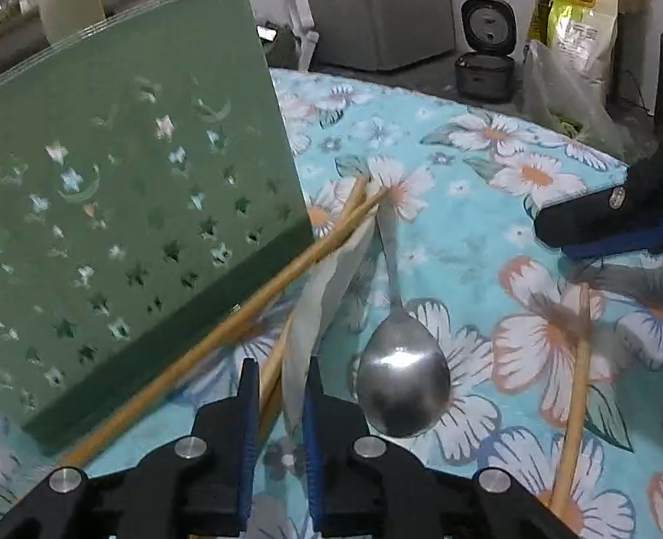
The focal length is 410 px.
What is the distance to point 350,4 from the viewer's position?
65.03 inches

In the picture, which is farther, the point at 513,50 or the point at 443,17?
the point at 443,17

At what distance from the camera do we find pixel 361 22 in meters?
1.676

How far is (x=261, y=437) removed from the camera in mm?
132

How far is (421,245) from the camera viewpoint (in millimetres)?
192

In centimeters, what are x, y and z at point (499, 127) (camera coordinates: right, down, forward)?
(12.5, -10.2, 26.6)

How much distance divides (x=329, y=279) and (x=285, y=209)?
0.156ft

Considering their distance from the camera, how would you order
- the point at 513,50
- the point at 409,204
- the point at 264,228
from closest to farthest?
the point at 264,228, the point at 409,204, the point at 513,50

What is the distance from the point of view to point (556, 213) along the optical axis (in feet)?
0.409

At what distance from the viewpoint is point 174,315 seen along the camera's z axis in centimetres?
16.7

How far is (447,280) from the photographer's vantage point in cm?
17.4

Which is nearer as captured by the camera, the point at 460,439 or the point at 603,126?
the point at 460,439

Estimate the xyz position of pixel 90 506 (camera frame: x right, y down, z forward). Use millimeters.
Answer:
(-44, 46, 58)

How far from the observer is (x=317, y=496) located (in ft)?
0.226

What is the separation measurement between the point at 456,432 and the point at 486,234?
102 millimetres

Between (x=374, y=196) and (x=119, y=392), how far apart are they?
0.532ft

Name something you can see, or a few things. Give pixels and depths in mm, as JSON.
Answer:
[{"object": "rice cooker", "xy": [486, 48], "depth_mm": 1460}, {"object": "cluttered side table", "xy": [12, 28], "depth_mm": 451}, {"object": "pale white rice paddle", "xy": [334, 274], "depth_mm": 165}, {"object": "metal spoon", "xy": [402, 379], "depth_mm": 134}, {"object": "green star-cut utensil holder", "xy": [66, 247], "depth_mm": 122}]

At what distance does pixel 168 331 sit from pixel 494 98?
1.617m
